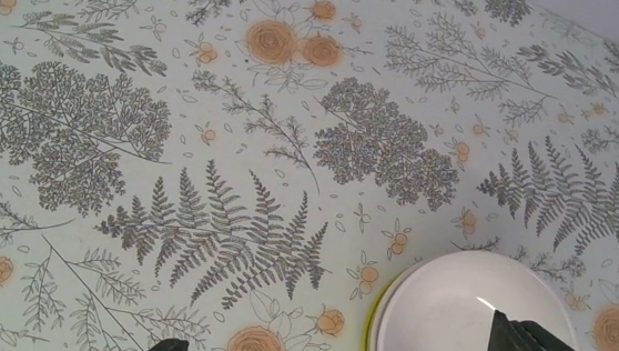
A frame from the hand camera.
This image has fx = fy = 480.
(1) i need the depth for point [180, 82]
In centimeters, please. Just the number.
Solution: 36.3
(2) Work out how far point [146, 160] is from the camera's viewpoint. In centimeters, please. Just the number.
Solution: 34.1
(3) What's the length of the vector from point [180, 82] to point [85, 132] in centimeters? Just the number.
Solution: 7.5
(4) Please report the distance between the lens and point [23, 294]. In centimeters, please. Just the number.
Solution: 30.4
